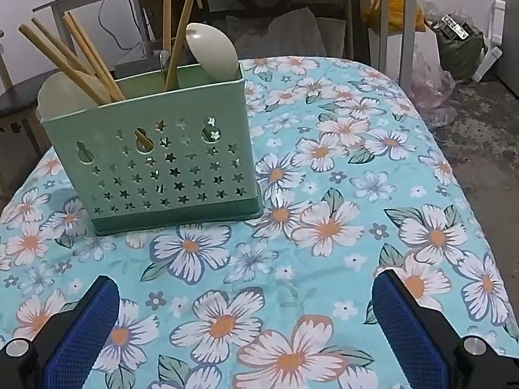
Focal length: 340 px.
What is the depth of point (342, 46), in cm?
129.3
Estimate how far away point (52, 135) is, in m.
0.261
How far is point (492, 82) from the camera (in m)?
1.591
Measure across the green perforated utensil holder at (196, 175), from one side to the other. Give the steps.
True size ≈ 15.0 cm
Opposite edges: (139, 75), (161, 226)
Apparent size = sqrt((161 - 139)^2 + (226 - 75)^2) = 153 px
